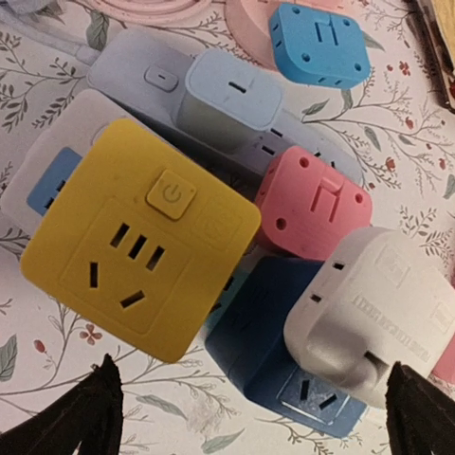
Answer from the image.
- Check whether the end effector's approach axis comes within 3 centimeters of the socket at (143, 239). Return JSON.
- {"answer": false}
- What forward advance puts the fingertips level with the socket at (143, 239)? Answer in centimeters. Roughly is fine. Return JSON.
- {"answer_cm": 2}
